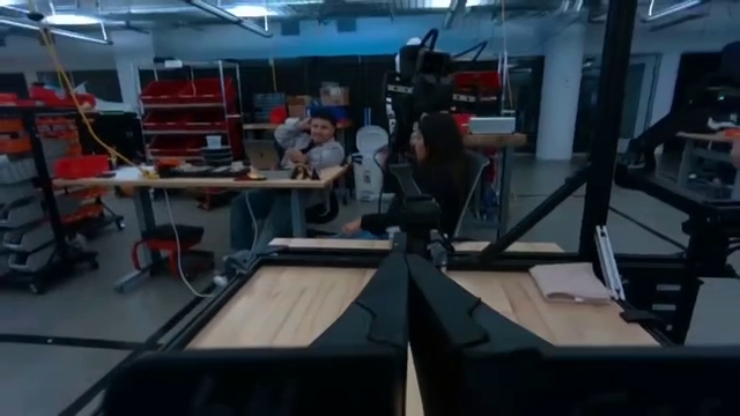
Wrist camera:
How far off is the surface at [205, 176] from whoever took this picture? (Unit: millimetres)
2312
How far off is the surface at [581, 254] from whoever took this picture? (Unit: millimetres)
805
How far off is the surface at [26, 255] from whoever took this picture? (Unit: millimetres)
2515
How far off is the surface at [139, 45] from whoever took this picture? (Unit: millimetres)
4893
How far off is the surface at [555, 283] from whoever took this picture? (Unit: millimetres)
718
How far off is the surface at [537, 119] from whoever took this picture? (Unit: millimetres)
5030
